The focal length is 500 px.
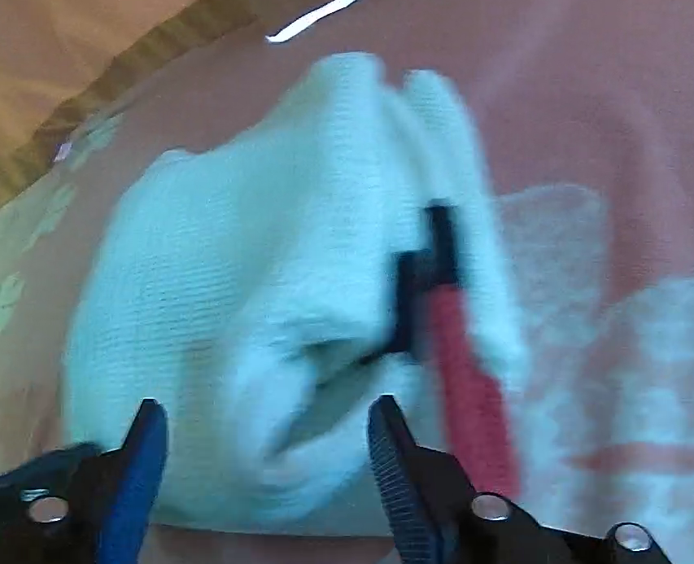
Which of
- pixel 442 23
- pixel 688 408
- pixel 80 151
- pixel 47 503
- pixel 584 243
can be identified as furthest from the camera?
pixel 80 151

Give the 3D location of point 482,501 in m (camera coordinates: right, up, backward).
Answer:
(0.025, -0.038, -0.080)

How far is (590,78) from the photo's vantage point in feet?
0.830

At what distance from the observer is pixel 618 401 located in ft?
0.521

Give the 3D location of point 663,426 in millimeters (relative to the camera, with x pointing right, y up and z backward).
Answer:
(112, -49, -144)

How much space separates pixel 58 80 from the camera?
2.018 feet

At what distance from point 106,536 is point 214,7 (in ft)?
2.188

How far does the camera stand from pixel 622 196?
0.671 ft

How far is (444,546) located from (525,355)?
128 millimetres

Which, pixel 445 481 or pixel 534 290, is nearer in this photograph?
pixel 445 481

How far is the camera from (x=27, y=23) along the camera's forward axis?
0.534 metres

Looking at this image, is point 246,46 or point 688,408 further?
point 246,46

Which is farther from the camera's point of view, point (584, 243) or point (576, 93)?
point (576, 93)

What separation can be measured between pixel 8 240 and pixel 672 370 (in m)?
0.782

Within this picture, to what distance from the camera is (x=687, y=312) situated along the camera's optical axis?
162mm

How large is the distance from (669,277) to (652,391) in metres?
0.050

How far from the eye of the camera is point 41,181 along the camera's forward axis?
27.53 inches

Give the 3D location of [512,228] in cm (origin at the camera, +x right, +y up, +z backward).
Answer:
(7.8, 2.5, -22.5)

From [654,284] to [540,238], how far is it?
0.058 metres

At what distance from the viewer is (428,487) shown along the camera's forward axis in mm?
86

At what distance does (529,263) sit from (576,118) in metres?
0.097

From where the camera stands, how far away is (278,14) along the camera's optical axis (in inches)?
20.43

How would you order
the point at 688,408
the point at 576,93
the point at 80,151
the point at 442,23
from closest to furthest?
1. the point at 688,408
2. the point at 576,93
3. the point at 442,23
4. the point at 80,151
